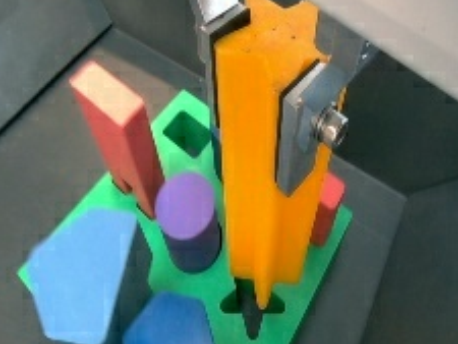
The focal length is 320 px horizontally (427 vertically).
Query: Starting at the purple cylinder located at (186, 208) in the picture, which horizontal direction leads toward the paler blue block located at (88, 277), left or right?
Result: left
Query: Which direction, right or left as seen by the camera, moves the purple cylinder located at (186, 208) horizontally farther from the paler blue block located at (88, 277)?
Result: right
